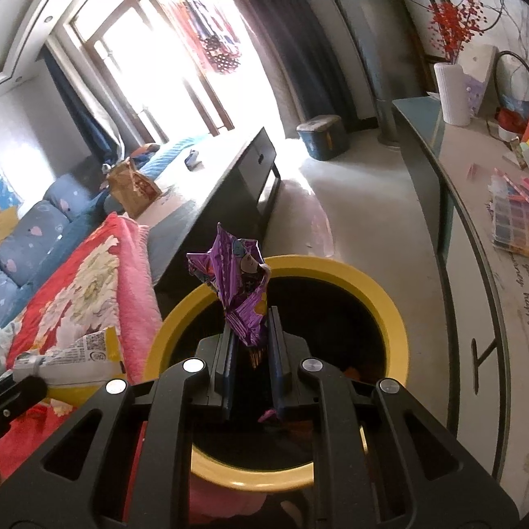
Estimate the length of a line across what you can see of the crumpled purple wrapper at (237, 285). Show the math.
Actual span ≈ 2.8 cm
Edge pixels: (219, 299), (267, 265)
Span in the image = √((267 - 219)² + (299 - 265)²) = 59 px
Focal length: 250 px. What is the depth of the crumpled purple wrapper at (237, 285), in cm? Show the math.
Depth = focal length × actual span / span in the image = 250 × 2.8 / 59 = 11.9 cm
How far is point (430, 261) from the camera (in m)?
0.72
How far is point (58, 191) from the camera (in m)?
2.23
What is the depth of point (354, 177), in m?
1.27
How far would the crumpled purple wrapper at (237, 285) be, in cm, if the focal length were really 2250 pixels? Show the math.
Depth = focal length × actual span / span in the image = 2250 × 2.8 / 59 = 106.8 cm
